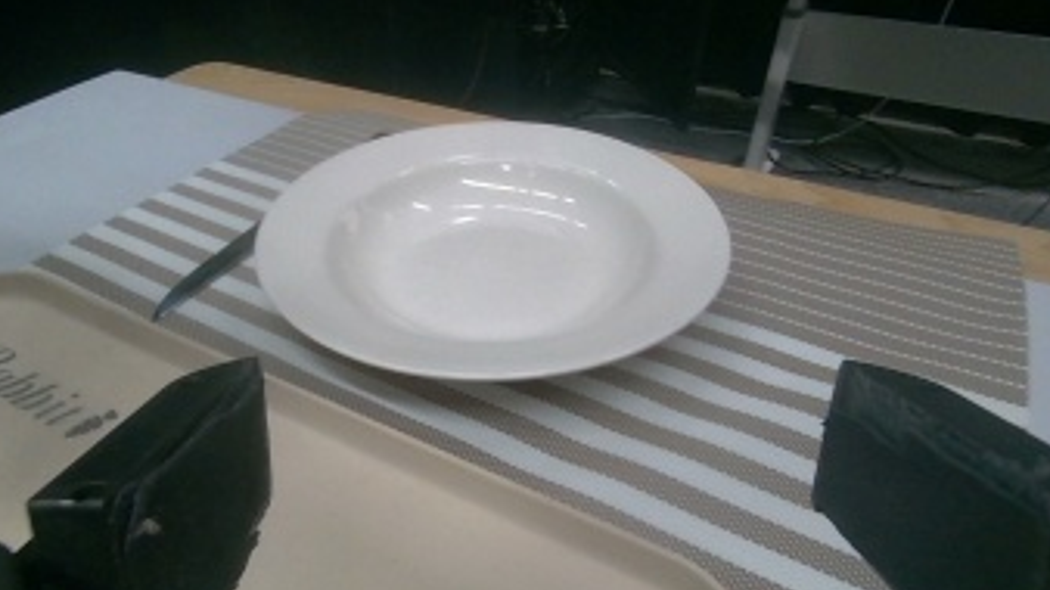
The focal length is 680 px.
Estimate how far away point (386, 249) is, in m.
0.34
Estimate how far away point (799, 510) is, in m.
0.23
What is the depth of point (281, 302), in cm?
27.2
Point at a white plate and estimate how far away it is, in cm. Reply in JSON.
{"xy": [486, 249], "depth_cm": 34.4}
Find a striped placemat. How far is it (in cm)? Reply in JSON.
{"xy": [666, 442], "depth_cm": 25.5}
